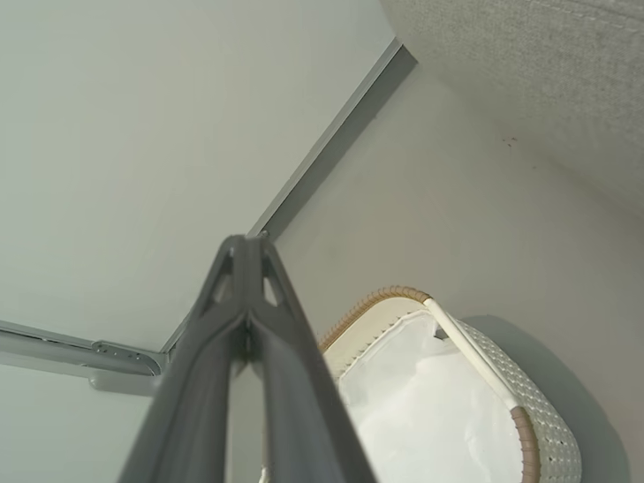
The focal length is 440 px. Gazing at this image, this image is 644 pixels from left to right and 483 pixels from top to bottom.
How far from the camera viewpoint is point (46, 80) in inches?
21.84

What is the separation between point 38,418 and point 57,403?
0.046m

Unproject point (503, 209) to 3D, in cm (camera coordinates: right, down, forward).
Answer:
(21.4, -3.9, 57.4)

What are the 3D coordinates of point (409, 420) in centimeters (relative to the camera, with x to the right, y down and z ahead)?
(9.4, 20.0, 52.5)

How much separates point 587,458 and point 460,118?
431 millimetres

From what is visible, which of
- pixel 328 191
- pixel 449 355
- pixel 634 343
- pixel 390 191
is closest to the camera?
pixel 634 343

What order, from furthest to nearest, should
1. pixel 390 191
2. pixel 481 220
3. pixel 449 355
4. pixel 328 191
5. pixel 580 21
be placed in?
pixel 328 191 > pixel 390 191 > pixel 481 220 > pixel 449 355 > pixel 580 21

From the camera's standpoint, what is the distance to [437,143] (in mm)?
680

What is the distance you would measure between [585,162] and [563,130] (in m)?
0.043

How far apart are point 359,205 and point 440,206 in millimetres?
158

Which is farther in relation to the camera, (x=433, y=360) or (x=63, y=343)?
(x=63, y=343)

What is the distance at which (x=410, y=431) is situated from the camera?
51.9cm

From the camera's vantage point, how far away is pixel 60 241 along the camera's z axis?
0.727m

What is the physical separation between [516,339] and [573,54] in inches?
14.27

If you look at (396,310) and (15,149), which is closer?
(396,310)

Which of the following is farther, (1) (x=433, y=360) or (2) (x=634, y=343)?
(1) (x=433, y=360)

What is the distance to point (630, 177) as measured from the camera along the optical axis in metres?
0.266

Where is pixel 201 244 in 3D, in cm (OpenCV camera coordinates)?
(-23.7, 0.7, 83.9)

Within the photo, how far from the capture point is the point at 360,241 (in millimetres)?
737

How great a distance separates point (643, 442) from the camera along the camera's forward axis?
41.5cm

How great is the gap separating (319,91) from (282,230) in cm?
31.4

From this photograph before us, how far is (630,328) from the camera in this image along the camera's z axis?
447mm

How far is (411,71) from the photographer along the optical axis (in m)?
0.772
